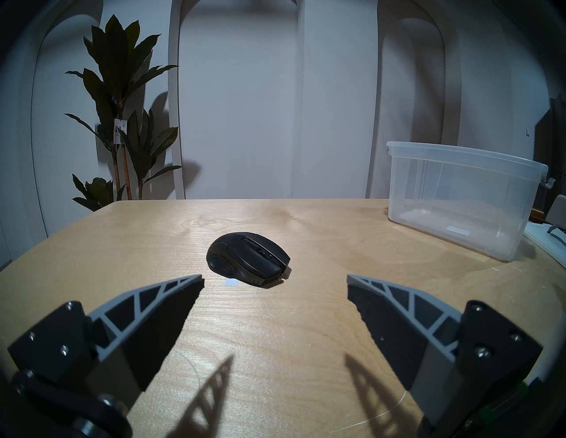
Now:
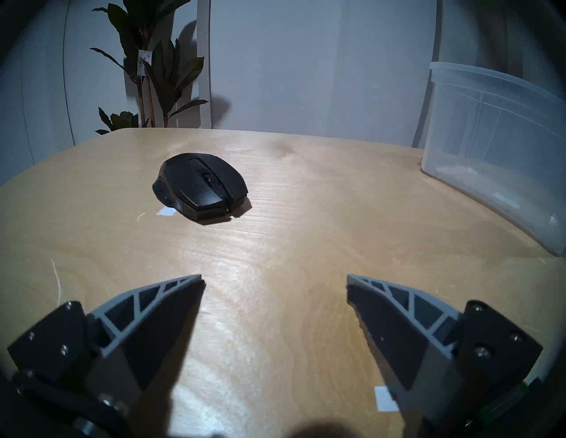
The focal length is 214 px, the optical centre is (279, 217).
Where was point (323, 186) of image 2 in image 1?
[329, 245]
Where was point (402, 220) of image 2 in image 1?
[391, 262]
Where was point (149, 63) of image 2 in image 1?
[124, 132]
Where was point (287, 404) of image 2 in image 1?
[379, 375]
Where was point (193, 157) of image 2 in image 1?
[242, 237]
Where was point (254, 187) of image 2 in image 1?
hidden
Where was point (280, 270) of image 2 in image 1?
[336, 309]
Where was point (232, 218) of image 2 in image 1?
[283, 280]
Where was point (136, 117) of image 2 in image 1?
[111, 183]
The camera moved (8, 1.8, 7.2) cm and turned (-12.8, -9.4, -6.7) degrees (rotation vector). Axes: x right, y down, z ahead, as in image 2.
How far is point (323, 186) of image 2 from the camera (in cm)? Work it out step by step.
Same point in image 1: (329, 245)
Lens distortion: small
Without the rotation = (329, 245) rotated by (12.8, 9.4, 6.7) degrees = (366, 205)
Shift in x = 366 - 323 = 43 px
Pixels from centre = 366 - 279 = 87 px
Depth = (focal length * move right - pixels from centre * move ahead) / shift = (214 * 8 - 87 * 7.2) / 43 = (1712 - 626.4) / 43 = 1085.6 / 43 = 25.2 cm
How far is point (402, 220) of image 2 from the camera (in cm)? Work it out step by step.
Same point in image 1: (391, 262)
Lens distortion: small
Without the rotation = (391, 262) rotated by (12.8, 9.4, 6.7) degrees = (432, 231)
Shift in x = 432 - 402 = 30 px
Pixels from centre = 432 - 279 = 153 px
Depth = (focal length * move right - pixels from centre * move ahead) / shift = (214 * 8 - 153 * 7.2) / 30 = (1712 - 1101.6) / 30 = 610.4 / 30 = 20.3 cm
